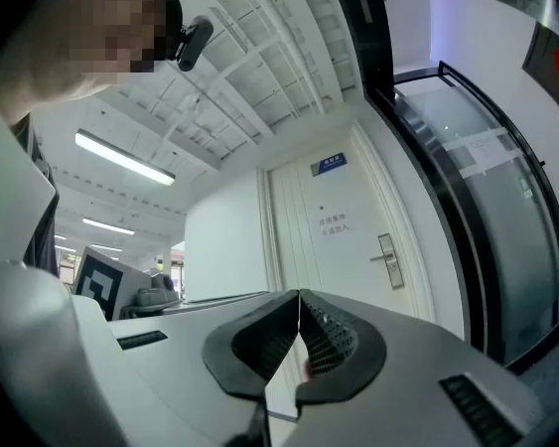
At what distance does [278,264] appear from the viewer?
3.546 ft

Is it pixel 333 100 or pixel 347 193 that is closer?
pixel 347 193

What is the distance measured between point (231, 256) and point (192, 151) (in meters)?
1.257

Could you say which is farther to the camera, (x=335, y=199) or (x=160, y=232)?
(x=160, y=232)

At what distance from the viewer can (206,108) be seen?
1208 mm

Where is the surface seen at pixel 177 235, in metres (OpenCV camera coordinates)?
(-2.302, 0.292, 3.076)

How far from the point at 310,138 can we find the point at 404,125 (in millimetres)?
775

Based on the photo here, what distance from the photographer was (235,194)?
1476mm

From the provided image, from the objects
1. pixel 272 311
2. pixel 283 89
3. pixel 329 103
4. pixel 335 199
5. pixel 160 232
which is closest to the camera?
pixel 272 311

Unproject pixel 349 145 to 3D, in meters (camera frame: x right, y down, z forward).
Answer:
(0.560, -0.629, 1.040)

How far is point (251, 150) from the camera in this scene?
156.3cm

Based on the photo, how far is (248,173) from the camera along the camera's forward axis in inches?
57.82

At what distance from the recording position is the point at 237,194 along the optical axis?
1462mm

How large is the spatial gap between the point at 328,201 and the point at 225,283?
42.90 inches

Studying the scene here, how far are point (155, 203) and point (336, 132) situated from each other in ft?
9.847

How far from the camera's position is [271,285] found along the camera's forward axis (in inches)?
40.51

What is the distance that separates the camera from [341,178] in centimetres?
101.6
